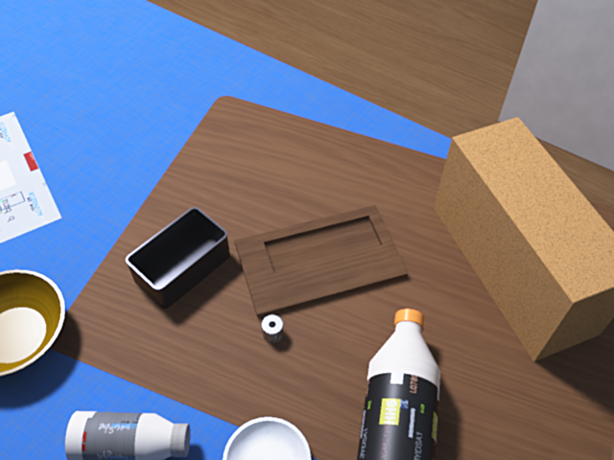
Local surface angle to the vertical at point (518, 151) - 90 deg
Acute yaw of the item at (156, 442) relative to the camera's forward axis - 89 deg
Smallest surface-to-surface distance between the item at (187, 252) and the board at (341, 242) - 0.8 centimeters
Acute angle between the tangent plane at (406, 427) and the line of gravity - 84 deg
